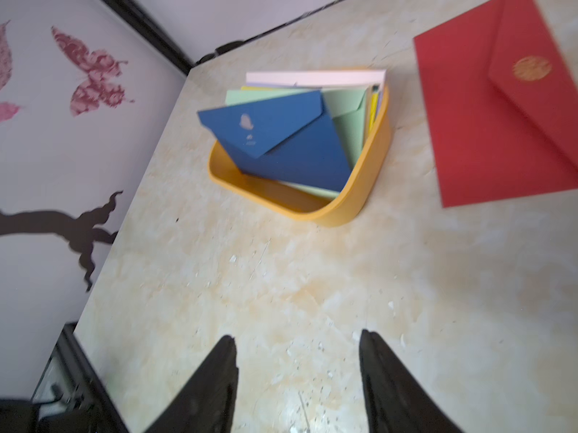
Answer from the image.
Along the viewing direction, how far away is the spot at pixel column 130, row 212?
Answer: Approximately 62.8 cm
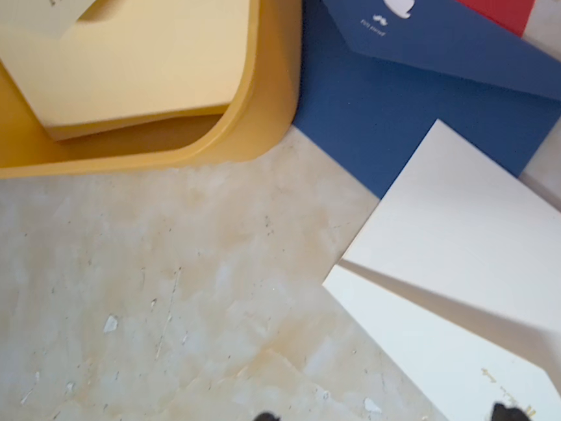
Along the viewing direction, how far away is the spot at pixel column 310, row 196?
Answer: Approximately 27.2 cm
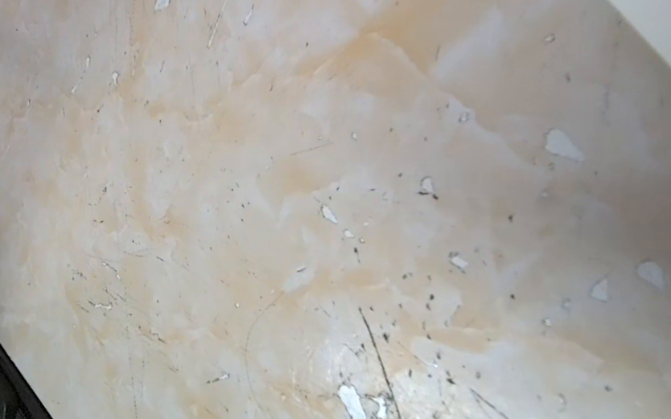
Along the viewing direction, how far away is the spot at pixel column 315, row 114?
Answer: Approximately 21.2 cm
